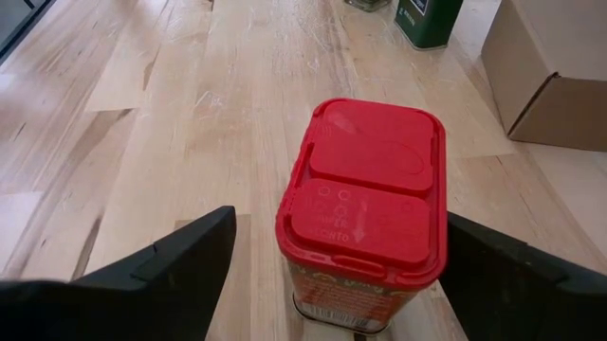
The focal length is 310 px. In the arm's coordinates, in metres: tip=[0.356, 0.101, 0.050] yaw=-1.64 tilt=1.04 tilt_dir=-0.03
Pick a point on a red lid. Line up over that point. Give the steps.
Red lid: pixel (361, 218)
Spot straight below the gripper: (333, 224)
Gap right in the picture ≈ 0.006 m
Gap up in the picture ≈ -0.014 m
Picture right, in the arm's axes = (cos(yaw), sin(yaw)) = (cos(-1.64), sin(-1.64)) = (-0.069, -0.998)
Picture up, in the arm's axes = (-sin(yaw), cos(yaw)) = (0.998, -0.069)
Move = gap right * picture right + gap up * picture up = 0.006 * (-0.069, -0.998) + (-0.014) * (0.998, -0.069) = (-0.014, -0.005) m
Goal = tip + move = (0.356, 0.101) + (-0.014, -0.005) = (0.342, 0.096) m
Distance to move = sqrt((-0.014)^2 + (-0.005)^2) = 0.015 m
Already lined up (within 0.02 m)? 0.015 < 0.02, so yes
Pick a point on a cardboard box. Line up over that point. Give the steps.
Cardboard box: pixel (544, 48)
Spot straight below the gripper: (333, 224)
Gap right in the picture ≈ 0.133 m
Gap up in the picture ≈ 0.118 m
Picture right, in the arm's axes = (cos(yaw), sin(yaw)) = (cos(-1.64), sin(-1.64)) = (-0.069, -0.998)
Picture up, in the arm's axes = (-sin(yaw), cos(yaw)) = (0.998, -0.069)
Move = gap right * picture right + gap up * picture up = 0.133 * (-0.069, -0.998) + 0.118 * (0.998, -0.069) = (0.109, -0.141) m
Goal = tip + move = (0.356, 0.101) + (0.109, -0.141) = (0.465, -0.040) m
Distance to move = sqrt(0.109^2 + (-0.141)^2) = 0.178 m
Already lined up (within 0.02 m)? 0.178 >= 0.02, so no
